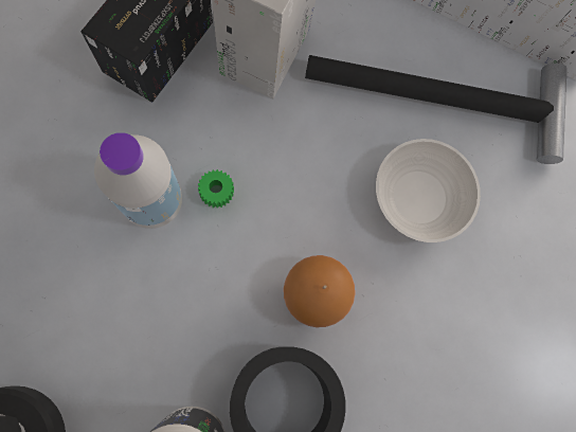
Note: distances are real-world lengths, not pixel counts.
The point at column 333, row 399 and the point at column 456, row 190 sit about 252 millimetres from each other.
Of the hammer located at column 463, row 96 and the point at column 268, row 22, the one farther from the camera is the hammer located at column 463, row 96.
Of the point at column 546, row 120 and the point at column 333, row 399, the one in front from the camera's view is the point at column 333, row 399.
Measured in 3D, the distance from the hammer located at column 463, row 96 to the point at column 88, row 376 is 472 millimetres.
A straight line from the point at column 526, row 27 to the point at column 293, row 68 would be 258 millimetres long.
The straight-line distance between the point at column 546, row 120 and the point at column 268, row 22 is 330 millimetres.
